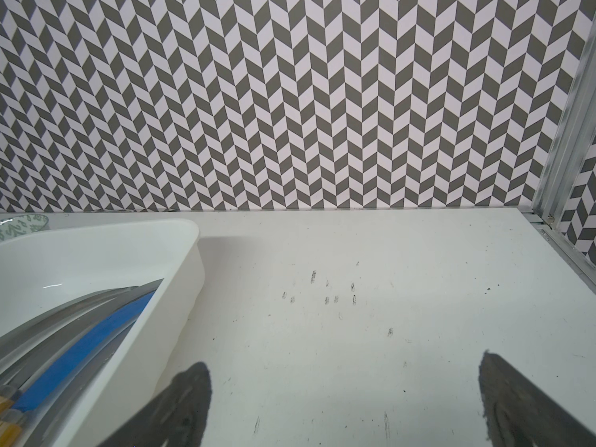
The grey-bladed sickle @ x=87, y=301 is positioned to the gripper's left.
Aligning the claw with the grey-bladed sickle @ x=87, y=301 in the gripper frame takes 27.7 cm left and 12.9 cm down.
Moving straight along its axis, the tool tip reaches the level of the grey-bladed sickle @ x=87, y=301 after 16.9 cm.
